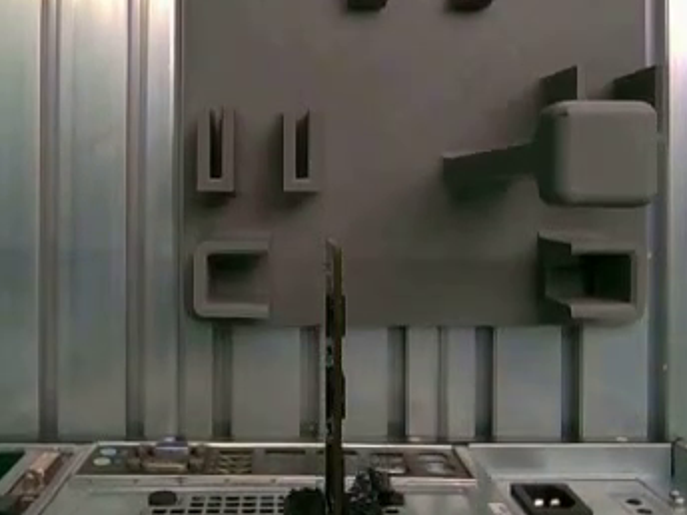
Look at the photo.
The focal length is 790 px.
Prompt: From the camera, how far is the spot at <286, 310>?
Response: 14 in

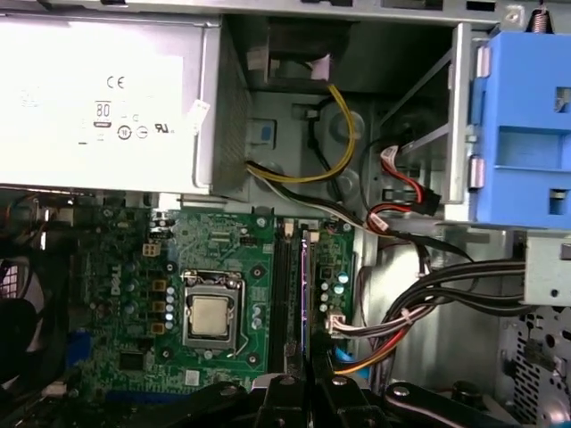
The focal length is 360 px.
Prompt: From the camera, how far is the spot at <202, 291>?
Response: 12 in

